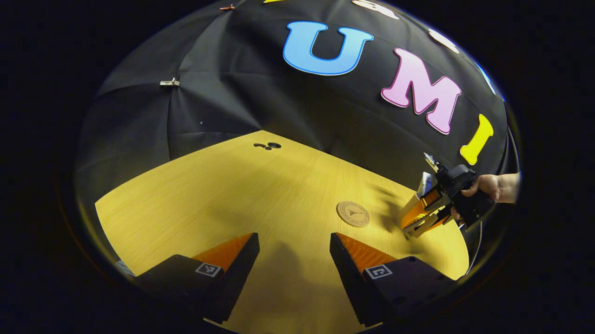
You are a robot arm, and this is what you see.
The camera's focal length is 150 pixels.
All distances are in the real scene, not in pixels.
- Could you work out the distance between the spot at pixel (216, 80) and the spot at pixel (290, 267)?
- Around 74.2 centimeters.
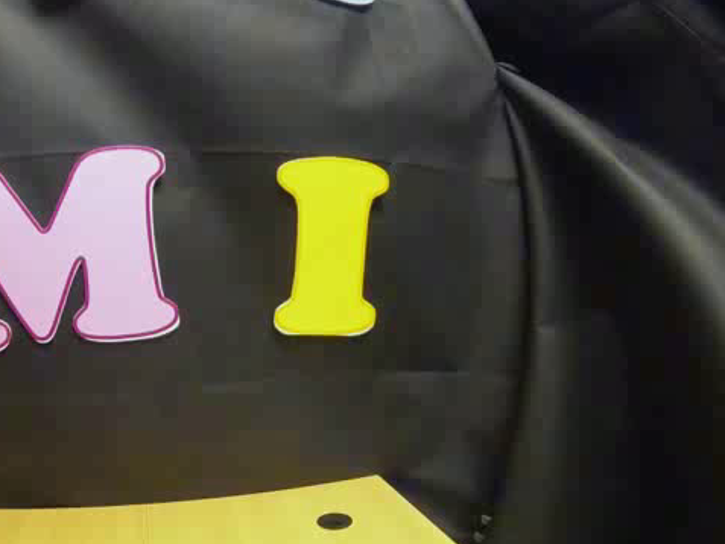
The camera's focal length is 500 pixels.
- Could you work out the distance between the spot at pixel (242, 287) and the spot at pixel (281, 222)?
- Around 12.1 centimeters.
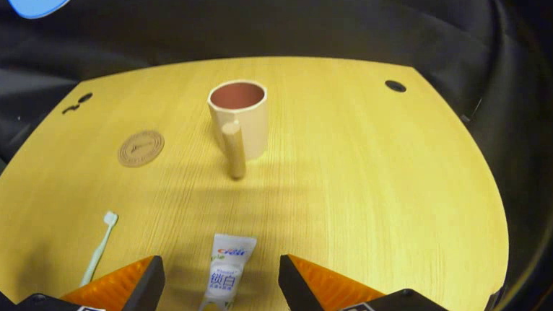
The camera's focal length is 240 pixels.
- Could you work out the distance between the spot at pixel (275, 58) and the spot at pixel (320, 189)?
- Around 44.0 centimeters.
